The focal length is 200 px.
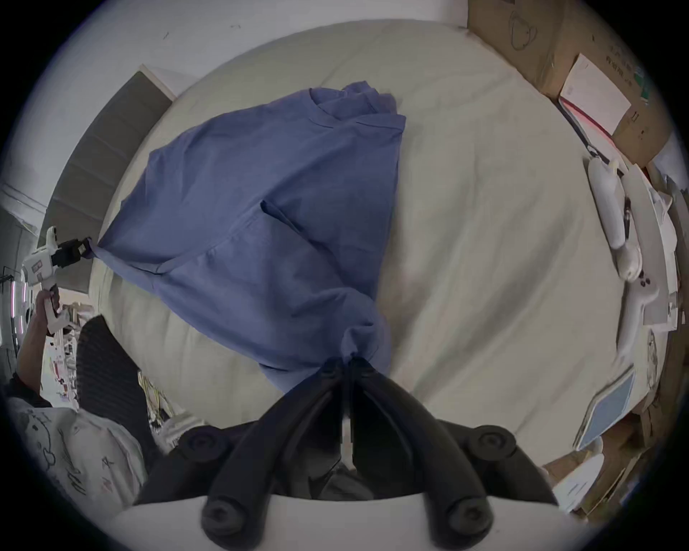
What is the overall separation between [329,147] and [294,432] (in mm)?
209

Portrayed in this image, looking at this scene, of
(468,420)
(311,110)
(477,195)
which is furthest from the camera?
(311,110)

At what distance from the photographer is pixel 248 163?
186 millimetres

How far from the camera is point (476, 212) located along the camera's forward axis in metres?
0.145

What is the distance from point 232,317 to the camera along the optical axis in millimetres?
153

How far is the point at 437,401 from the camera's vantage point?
4.86 inches

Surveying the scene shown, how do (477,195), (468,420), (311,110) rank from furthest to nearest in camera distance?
(311,110), (477,195), (468,420)

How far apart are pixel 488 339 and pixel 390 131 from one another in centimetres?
20.9

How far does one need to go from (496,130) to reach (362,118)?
159mm

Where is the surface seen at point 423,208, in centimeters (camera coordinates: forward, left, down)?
(15.5, -6.5, -5.6)

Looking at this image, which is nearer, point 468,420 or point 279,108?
point 468,420

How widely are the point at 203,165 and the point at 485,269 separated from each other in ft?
1.064

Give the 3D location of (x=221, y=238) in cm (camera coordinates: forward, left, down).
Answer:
(17.2, 11.9, -3.7)

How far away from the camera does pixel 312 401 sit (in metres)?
0.069

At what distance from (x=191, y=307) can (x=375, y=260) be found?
177mm

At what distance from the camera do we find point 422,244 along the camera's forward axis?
5.91 inches

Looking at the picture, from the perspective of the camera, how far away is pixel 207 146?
0.197 m

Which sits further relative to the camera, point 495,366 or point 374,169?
point 374,169

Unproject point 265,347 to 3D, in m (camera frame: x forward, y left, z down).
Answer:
(0.146, 0.062, 0.056)

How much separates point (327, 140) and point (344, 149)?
0.021m

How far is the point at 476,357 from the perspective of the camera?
12.4 cm

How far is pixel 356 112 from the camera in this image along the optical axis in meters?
0.184

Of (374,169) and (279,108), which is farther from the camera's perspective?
(279,108)
